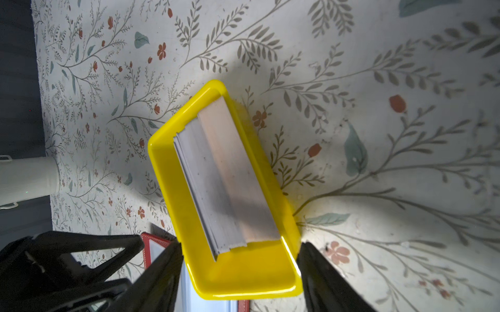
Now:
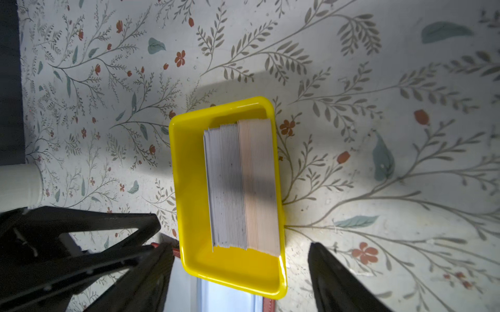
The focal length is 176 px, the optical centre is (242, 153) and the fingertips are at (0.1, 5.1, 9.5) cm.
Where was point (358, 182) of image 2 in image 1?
[330, 176]
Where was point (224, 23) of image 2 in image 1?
[199, 11]
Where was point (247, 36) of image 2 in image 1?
[220, 23]
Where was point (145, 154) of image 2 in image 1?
[136, 147]
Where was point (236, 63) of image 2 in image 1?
[211, 53]
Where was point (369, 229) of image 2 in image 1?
[341, 228]
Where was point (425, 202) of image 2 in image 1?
[400, 200]
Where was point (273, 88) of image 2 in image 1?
[245, 77]
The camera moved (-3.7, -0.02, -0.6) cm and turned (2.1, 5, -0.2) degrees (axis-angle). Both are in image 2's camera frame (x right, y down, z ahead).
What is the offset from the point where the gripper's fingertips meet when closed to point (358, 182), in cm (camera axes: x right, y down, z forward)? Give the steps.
In image 1: (330, 176)
Lens distortion: small
Corrected for the turn = (330, 176) rotated by (-2.1, -5, 0.2) degrees = (312, 182)
Shift in x = 312 - 358 = -46 px
Pixels from centre = 312 - 242 = 70 px
Depth = (focal length * move right - pixels from centre * move ahead) / shift = (176 * (-3.7) - 70 * (-0.6)) / (-46) = (-651.2 - (-42)) / (-46) = -609.2 / (-46) = 13.2 cm
Right of the camera ~ 8.8 cm
Down from the camera ~ 2.0 cm
Offset = (right, down, depth) - fingertips = (8.8, 2.0, 13.2) - (0.1, 5.1, 9.5) = (8.7, -3.1, 3.7) cm
Between the fingers? no
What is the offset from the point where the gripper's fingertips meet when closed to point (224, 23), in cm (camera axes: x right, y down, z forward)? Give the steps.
In image 1: (199, 11)
Lens distortion: small
Corrected for the turn = (199, 11) rotated by (-2.1, -5, 0.2) degrees = (184, 18)
Shift in x = 184 - 224 = -40 px
Pixels from centre = 184 - 242 = -58 px
Depth = (focal length * move right - pixels from centre * move ahead) / shift = (176 * (-3.7) - (-58) * (-0.6)) / (-40) = (-651.2 - 34.8) / (-40) = -686 / (-40) = 17.1 cm
Right of the camera ~ -1.8 cm
Down from the camera ~ -11.8 cm
Offset = (right, down, depth) - fingertips = (-1.8, -11.8, 17.1) - (0.1, 5.1, 9.5) = (-1.9, -16.9, 7.6) cm
Between the fingers? no
